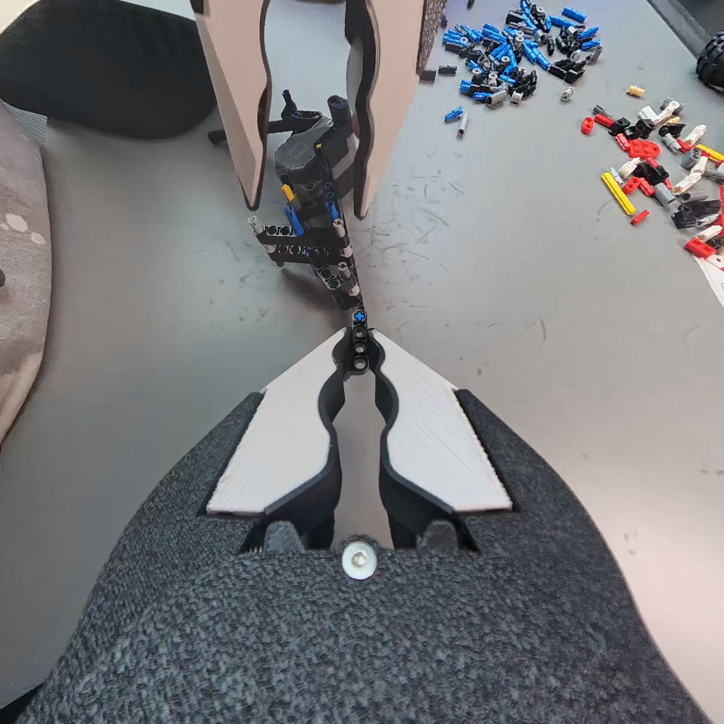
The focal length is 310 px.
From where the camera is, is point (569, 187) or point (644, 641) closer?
point (644, 641)

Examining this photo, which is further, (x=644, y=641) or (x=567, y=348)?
(x=567, y=348)

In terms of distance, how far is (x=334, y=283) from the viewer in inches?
6.58

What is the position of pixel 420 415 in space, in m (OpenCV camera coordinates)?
(0.017, 0.015, 0.087)

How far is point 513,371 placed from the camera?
7.43 inches

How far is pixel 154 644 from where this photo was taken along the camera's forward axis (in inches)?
1.68

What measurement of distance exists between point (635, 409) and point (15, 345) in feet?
1.160

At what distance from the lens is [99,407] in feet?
0.574

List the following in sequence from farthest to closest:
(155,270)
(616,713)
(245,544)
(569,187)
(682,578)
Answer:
(569,187), (155,270), (682,578), (245,544), (616,713)

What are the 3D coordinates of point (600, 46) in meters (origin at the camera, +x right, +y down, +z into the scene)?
(0.230, -0.304, 0.294)

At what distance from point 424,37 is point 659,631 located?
29.2cm

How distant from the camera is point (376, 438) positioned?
0.570 feet

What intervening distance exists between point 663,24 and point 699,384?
1.263 ft

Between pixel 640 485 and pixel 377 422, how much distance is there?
0.149 meters

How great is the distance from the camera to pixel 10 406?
0.168 meters

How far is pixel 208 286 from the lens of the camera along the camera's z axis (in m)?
0.202

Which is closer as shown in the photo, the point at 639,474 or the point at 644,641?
the point at 644,641

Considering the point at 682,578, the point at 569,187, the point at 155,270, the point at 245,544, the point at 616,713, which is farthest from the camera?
the point at 569,187

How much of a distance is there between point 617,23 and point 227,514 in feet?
1.732

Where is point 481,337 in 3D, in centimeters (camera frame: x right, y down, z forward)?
(7.7, -1.6, 19.5)

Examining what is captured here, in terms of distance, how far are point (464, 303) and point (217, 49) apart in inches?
6.63

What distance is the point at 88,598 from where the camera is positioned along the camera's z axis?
0.146 metres

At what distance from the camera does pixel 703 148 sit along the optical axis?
0.810ft
